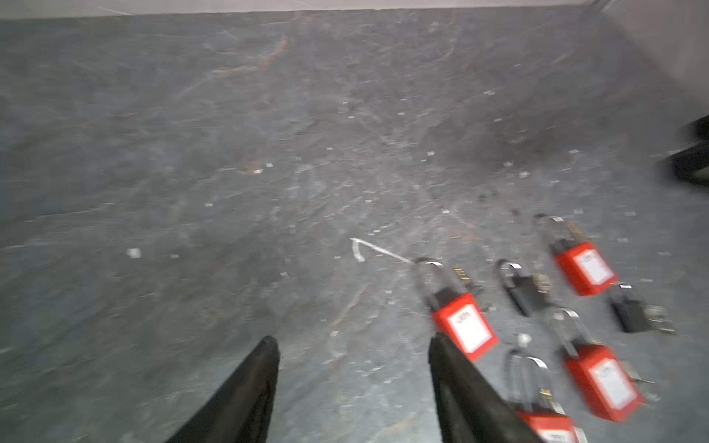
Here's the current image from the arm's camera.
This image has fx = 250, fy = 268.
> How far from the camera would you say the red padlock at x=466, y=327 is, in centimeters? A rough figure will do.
The camera is 23 cm from the red padlock at x=466, y=327.
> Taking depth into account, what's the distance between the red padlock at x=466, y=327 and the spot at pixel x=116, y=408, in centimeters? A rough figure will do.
28 cm
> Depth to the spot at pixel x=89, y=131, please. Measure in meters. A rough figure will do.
The camera is 0.26 m from the spot at pixel x=89, y=131.
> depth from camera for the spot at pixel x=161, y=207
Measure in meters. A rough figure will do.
About 0.24 m from the camera.
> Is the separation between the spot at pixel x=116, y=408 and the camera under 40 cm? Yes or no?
yes
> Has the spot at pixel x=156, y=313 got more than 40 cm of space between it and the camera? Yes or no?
no
